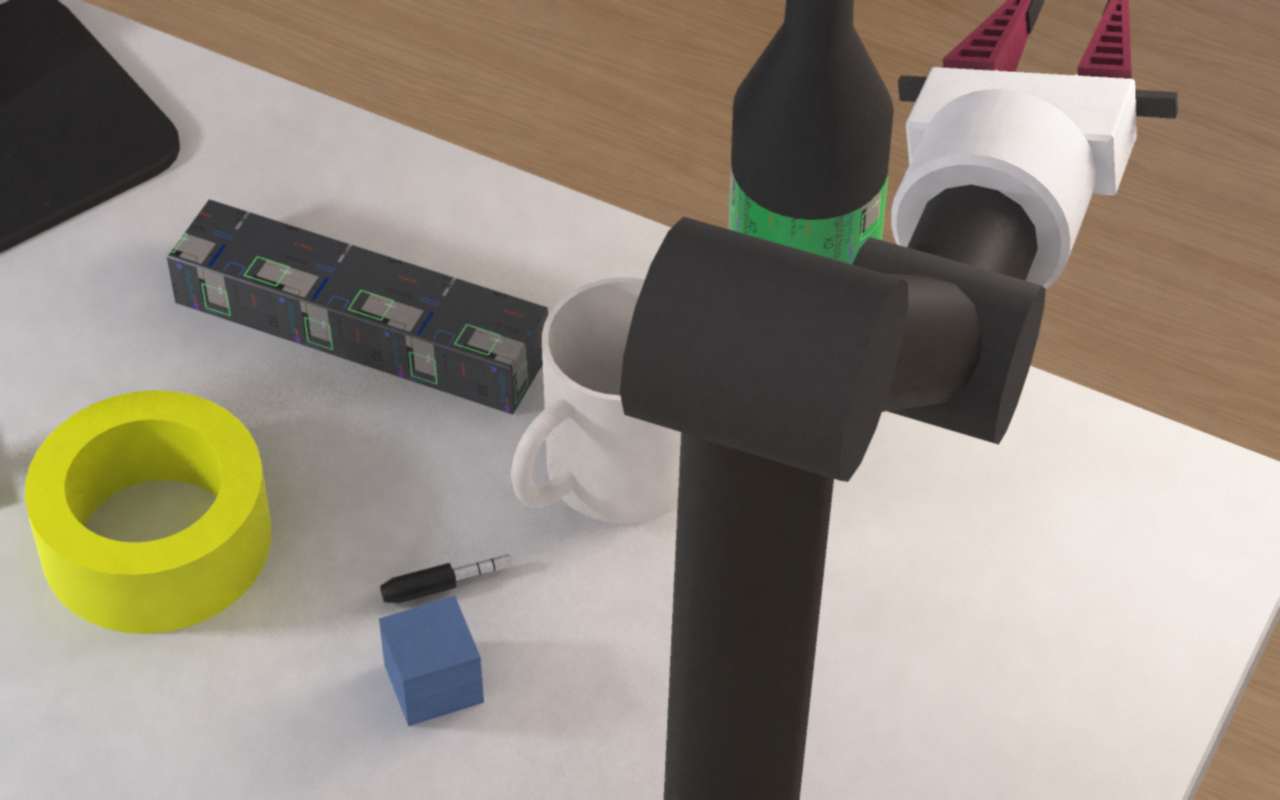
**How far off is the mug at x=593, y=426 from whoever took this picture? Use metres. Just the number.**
1.36

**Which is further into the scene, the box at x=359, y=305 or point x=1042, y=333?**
point x=1042, y=333

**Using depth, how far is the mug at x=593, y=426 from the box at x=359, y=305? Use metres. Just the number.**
0.17

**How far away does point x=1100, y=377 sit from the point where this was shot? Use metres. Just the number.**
2.61

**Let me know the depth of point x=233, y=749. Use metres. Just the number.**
1.33

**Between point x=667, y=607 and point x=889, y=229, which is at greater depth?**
point x=889, y=229

